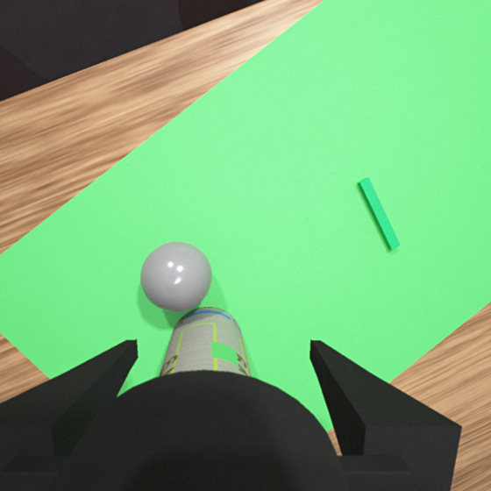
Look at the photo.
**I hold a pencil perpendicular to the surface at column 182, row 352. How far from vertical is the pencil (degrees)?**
90

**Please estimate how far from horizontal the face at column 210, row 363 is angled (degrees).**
90

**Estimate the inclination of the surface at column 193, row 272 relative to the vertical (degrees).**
54

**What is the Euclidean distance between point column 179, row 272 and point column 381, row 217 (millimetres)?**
193

